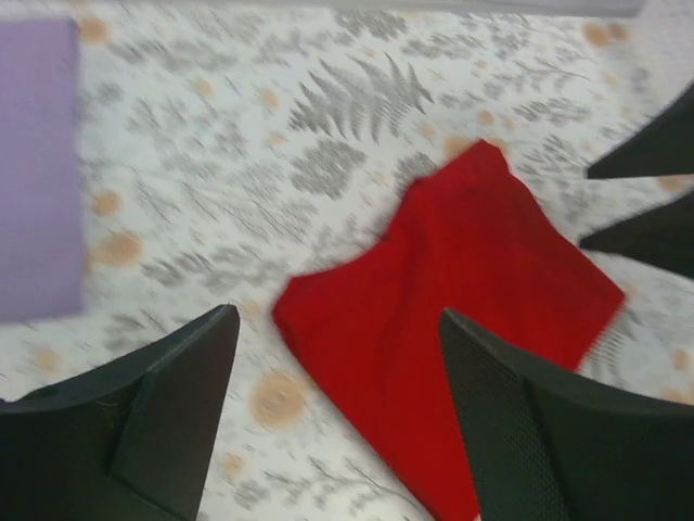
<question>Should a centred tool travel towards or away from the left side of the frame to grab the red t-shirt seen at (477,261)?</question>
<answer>Away from</answer>
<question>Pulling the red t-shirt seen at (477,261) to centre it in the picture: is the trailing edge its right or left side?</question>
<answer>Right</answer>
